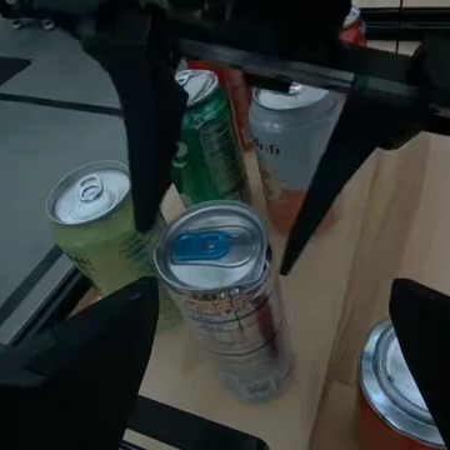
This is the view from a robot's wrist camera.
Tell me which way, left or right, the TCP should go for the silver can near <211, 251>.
Left
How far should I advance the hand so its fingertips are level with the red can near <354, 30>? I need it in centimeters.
Roughly 26.4 cm
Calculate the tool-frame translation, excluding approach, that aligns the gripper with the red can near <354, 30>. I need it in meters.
Right 0.080 m; up 0.095 m
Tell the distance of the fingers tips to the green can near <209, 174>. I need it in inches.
Roughly 9.1 in
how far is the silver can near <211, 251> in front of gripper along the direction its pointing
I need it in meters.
Roughly 0.067 m
